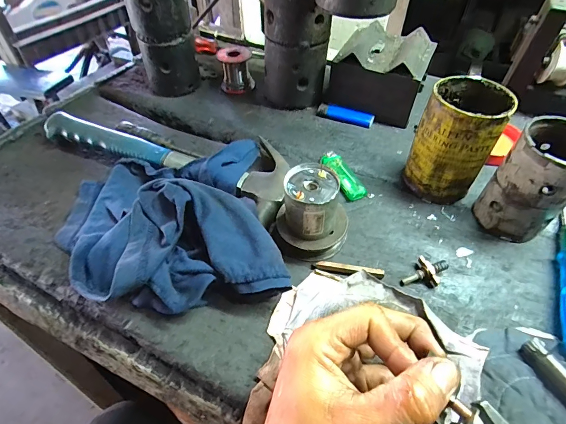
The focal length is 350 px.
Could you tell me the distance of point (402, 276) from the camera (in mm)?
333

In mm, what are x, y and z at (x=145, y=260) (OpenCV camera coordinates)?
(-116, 41, 290)

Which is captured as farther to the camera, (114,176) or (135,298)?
(114,176)

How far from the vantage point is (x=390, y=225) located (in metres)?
0.372

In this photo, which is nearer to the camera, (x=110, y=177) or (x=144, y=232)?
(x=144, y=232)

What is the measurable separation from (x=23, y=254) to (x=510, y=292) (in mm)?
478

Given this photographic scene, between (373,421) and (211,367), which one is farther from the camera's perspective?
(211,367)

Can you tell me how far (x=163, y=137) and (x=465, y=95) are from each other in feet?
1.187

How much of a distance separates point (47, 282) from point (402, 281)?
1.115 feet

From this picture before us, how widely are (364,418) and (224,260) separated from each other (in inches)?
6.42

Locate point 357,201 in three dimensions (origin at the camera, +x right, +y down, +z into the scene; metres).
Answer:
(0.085, -0.012, 0.394)

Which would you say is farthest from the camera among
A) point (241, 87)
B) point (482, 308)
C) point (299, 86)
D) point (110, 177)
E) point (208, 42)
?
point (208, 42)

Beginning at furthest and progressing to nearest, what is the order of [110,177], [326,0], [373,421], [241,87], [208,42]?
[208,42] → [241,87] → [110,177] → [326,0] → [373,421]

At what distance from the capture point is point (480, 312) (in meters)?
0.308

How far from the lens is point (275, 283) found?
293mm

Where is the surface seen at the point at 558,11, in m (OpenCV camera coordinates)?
(0.335, -0.244, 0.420)

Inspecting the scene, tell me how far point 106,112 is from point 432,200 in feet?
1.525

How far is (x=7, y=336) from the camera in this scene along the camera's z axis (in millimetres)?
1125

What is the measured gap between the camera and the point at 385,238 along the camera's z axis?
36.2cm

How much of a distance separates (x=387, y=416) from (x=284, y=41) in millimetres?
427

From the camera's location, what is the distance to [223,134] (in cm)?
50.3

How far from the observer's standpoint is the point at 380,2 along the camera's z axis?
0.355 m

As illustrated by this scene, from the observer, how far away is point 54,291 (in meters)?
0.330
